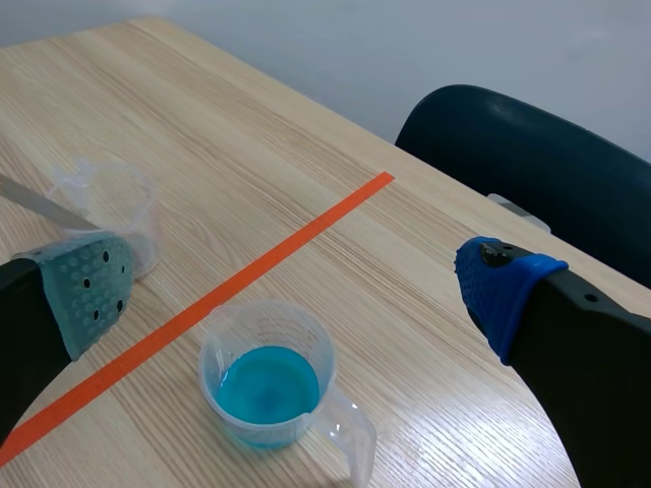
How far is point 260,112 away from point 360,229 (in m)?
0.281

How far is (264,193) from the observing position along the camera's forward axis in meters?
0.506

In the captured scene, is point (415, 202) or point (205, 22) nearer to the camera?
point (415, 202)

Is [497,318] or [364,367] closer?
[497,318]

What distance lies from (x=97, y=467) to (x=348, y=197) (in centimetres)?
37.5

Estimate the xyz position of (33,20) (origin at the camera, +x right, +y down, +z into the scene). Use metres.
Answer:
(-0.594, -0.441, 0.783)

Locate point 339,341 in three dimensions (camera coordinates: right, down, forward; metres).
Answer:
(0.007, 0.095, 0.381)

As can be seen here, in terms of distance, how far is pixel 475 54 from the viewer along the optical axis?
1.051 meters

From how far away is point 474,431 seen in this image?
338mm

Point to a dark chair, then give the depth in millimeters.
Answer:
(529, 153), 578 millimeters

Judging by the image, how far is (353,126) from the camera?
63.1cm

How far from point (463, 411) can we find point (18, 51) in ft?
2.864

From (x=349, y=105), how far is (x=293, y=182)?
0.638 meters

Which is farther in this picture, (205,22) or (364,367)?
(205,22)

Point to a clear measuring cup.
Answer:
[107, 203]

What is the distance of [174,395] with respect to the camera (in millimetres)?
330

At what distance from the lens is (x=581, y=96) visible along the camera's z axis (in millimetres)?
1240

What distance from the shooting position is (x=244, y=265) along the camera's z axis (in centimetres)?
42.8

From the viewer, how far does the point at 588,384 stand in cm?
7.2
